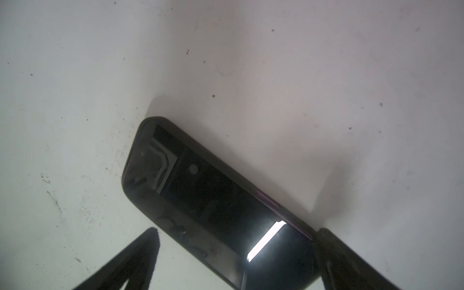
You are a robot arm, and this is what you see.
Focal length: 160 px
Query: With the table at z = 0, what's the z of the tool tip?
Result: 1.0 inches.
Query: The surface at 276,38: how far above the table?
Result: 0.0 inches.
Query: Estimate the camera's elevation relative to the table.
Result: 3.9 inches.
